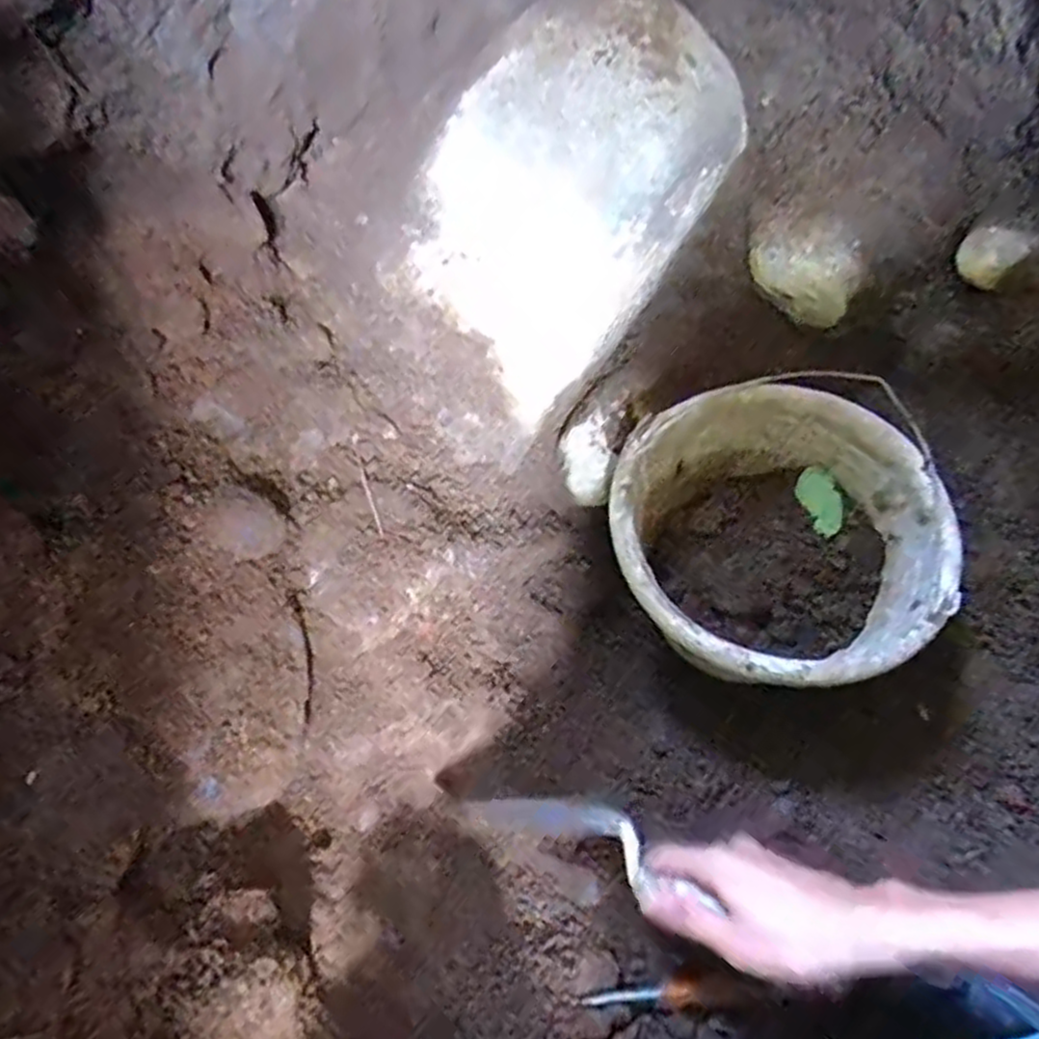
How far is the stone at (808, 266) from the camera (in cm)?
63.8
